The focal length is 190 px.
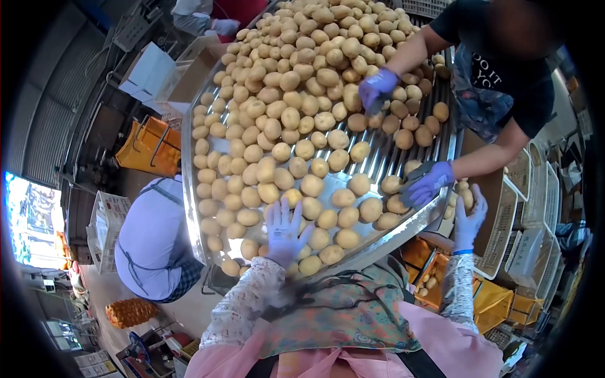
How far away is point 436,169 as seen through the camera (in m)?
0.39

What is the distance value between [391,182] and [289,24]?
0.62 metres

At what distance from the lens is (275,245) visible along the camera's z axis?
479 mm

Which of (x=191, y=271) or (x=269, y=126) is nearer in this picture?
(x=269, y=126)

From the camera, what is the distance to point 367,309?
249 mm

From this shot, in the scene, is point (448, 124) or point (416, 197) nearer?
point (416, 197)

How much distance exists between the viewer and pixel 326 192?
579mm

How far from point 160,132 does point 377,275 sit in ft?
4.22

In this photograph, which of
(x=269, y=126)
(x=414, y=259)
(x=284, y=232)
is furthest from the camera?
(x=414, y=259)

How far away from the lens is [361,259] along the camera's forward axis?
472 millimetres

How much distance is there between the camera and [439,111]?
50.0cm

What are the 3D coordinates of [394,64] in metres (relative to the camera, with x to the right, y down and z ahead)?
(0.235, -0.304, 0.386)

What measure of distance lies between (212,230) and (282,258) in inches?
11.25

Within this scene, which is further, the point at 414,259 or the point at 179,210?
the point at 414,259

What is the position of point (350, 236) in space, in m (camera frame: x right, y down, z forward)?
(0.128, 0.141, 0.499)

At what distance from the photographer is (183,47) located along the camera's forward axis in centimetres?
187.8

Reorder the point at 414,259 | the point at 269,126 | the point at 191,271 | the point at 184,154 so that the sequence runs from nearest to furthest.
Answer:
1. the point at 269,126
2. the point at 184,154
3. the point at 191,271
4. the point at 414,259

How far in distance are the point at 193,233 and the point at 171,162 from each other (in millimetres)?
930

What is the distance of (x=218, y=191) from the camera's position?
0.60m

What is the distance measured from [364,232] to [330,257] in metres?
0.12

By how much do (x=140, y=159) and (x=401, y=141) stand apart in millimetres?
1472

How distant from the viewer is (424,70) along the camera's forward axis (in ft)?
1.78

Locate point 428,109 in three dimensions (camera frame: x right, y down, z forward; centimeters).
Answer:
(44.4, -26.2, 54.5)
